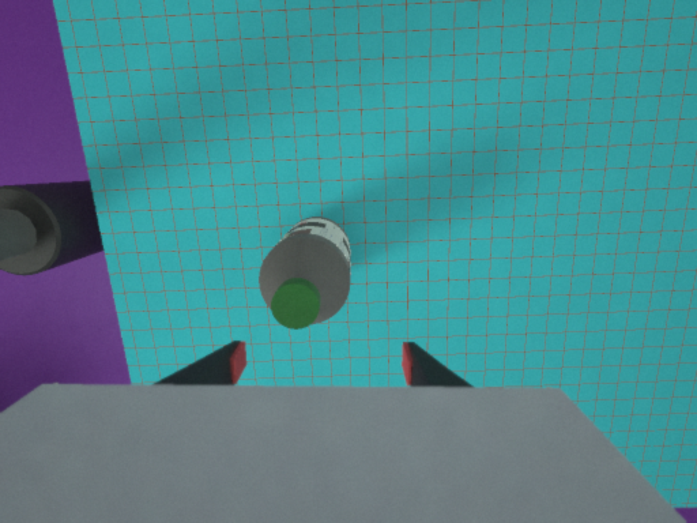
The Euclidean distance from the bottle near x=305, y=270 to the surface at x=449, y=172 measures 20 centimetres.
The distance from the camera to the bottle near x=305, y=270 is 25 centimetres.
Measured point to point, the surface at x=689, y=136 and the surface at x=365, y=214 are 32 centimetres apart.
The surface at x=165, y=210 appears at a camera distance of 39 centimetres.
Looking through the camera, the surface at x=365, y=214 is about 39 centimetres away.
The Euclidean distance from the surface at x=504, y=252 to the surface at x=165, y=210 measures 35 centimetres.
